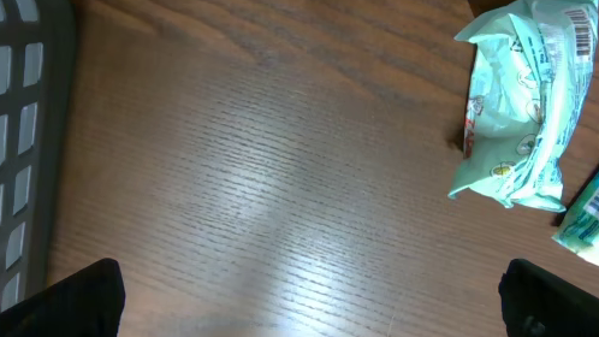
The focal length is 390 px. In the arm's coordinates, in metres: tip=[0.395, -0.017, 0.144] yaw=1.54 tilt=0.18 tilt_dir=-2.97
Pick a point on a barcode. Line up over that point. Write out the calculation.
Barcode: pixel (577, 16)
Where the gripper would land: (317, 130)
Offset right in the picture ≈ 0.127 m
Offset up in the picture ≈ 0.068 m
Picture right, in the arm's axes = (cos(yaw), sin(yaw)) = (cos(1.54), sin(1.54)) = (0.031, 1.000)
Picture up, in the arm's axes = (-sin(yaw), cos(yaw)) = (-1.000, 0.031)
Move = offset right × picture right + offset up × picture up = 0.127 × (0.031, 1.000) + 0.068 × (-1.000, 0.031) = (-0.064, 0.129) m
Target = tip + move = (0.395, -0.017) + (-0.064, 0.129) = (0.331, 0.112) m
Distance to move = √((-0.064)² + 0.129²) = 0.144 m
Already lined up (within 0.02 m)? 0.144 ≥ 0.02, so no
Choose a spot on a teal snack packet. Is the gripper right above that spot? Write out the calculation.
Teal snack packet: pixel (535, 36)
Where the gripper would land: (317, 130)
Offset right in the picture ≈ 0.102 m
Offset up in the picture ≈ 0.058 m
Picture right, in the arm's axes = (cos(yaw), sin(yaw)) = (cos(1.54), sin(1.54)) = (0.031, 1.000)
Picture up, in the arm's axes = (-sin(yaw), cos(yaw)) = (-1.000, 0.031)
Move = offset right × picture right + offset up × picture up = 0.102 × (0.031, 1.000) + 0.058 × (-1.000, 0.031) = (-0.055, 0.104) m
Target = tip + move = (0.395, -0.017) + (-0.055, 0.104) = (0.340, 0.087) m
Distance to move = √((-0.055)² + 0.104²) = 0.118 m
Lined up (within 0.02 m)? 0.118 ≥ 0.02, so no
